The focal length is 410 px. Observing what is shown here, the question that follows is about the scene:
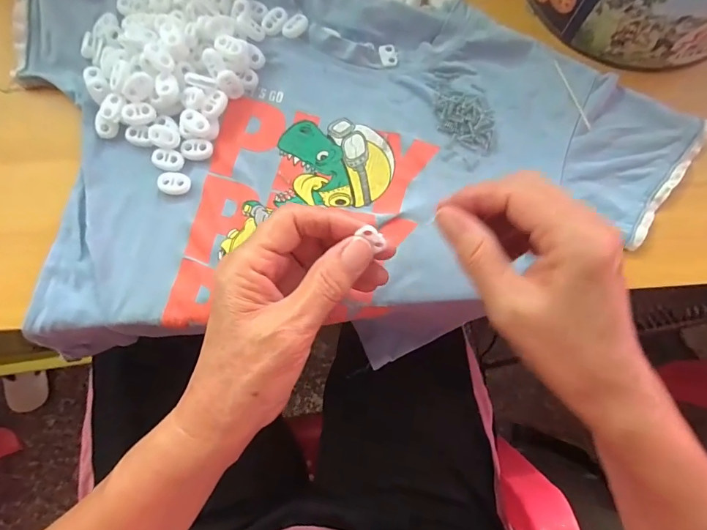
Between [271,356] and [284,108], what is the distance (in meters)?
0.197

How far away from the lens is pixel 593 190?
0.295m

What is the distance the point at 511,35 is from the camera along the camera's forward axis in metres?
0.306

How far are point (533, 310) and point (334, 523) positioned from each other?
11.57 inches

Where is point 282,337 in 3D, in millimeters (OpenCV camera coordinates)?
(-34, 34, 194)

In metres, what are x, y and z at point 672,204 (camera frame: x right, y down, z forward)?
(0.229, -0.043, 0.295)

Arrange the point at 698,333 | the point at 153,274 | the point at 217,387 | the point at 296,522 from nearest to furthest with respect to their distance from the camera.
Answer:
1. the point at 217,387
2. the point at 153,274
3. the point at 296,522
4. the point at 698,333

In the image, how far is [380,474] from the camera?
1.266ft

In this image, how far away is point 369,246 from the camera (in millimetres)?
218

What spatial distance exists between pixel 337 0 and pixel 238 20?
75 millimetres

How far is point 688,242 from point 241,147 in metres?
0.326

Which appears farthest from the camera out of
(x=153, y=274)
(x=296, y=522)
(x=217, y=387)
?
(x=296, y=522)

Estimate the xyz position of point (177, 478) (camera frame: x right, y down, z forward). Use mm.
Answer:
(-86, 104, 201)

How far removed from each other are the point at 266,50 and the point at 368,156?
0.369ft

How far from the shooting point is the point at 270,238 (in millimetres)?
210

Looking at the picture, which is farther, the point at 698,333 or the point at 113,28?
the point at 698,333

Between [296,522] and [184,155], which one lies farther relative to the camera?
[296,522]

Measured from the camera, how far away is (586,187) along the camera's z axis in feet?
0.969

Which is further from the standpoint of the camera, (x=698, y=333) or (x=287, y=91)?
(x=698, y=333)

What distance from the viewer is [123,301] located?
0.913 ft

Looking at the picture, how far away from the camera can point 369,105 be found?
306 mm

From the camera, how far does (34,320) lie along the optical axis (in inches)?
10.81
